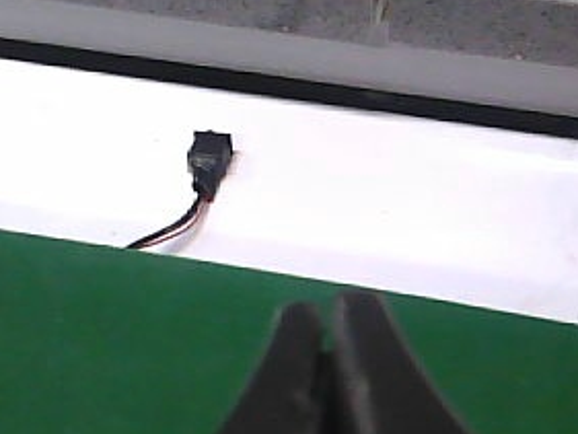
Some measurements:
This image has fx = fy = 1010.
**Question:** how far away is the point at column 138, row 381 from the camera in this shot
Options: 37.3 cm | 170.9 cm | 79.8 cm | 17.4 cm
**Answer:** 37.3 cm

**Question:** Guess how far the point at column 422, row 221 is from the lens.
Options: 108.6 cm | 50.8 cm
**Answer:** 50.8 cm

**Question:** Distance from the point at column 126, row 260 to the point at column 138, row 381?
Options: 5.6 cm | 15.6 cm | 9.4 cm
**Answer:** 5.6 cm

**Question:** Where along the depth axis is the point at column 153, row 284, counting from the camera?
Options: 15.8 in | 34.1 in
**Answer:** 15.8 in

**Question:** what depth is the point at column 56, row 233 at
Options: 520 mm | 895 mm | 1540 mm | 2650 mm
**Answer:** 520 mm

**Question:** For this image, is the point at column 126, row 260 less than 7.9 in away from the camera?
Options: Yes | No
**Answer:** No

